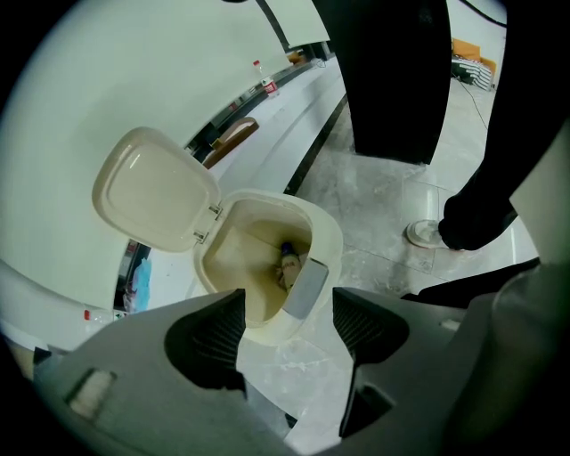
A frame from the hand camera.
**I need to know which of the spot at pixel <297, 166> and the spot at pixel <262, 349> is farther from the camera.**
spot at pixel <297, 166>

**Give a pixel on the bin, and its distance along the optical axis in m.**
<327, 238>, 0.162 m

